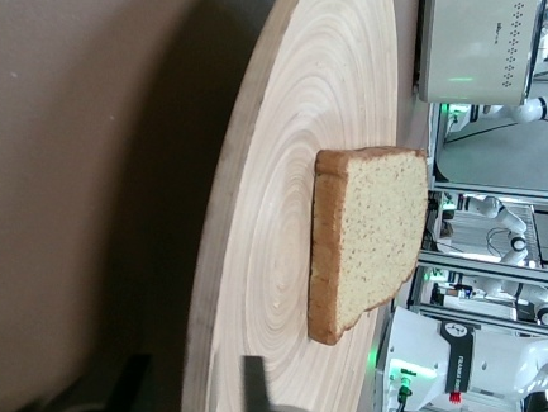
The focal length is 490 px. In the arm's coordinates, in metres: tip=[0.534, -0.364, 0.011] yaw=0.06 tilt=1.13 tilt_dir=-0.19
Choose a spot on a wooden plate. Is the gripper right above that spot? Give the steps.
Wooden plate: pixel (318, 88)
Going straight down, the gripper lands at: (197, 383)
Error right in the picture ≈ 0.125 m
Error up in the picture ≈ 0.086 m
Picture right, in the arm's axes = (cos(yaw), sin(yaw)) = (cos(0.06), sin(0.06)) = (0.998, 0.060)
Picture up, in the arm's axes = (-sin(yaw), cos(yaw)) = (-0.060, 0.998)
Move = error right × picture right + error up × picture up = 0.125 × (0.998, 0.060) + 0.086 × (-0.060, 0.998) = (0.120, 0.093) m
Goal = tip + move = (0.534, -0.364) + (0.120, 0.093) = (0.654, -0.271) m
Length of the move = √(0.120² + 0.093²) = 0.152 m
Lined up (within 0.02 m)? 0.152 ≥ 0.02, so no
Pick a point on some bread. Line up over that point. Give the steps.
Bread: pixel (368, 217)
Going straight down, the gripper lands at: (197, 383)
Error right in the picture ≈ 0.172 m
Error up in the picture ≈ 0.005 m
Picture right, in the arm's axes = (cos(yaw), sin(yaw)) = (cos(0.06), sin(0.06)) = (0.998, 0.060)
Picture up, in the arm's axes = (-sin(yaw), cos(yaw)) = (-0.060, 0.998)
Move = error right × picture right + error up × picture up = 0.172 × (0.998, 0.060) + 0.005 × (-0.060, 0.998) = (0.171, 0.015) m
Goal = tip + move = (0.534, -0.364) + (0.171, 0.015) = (0.705, -0.349) m
Length of the move = √(0.171² + 0.015²) = 0.172 m
Lined up before the move (within 0.02 m)? 0.172 ≥ 0.02, so no
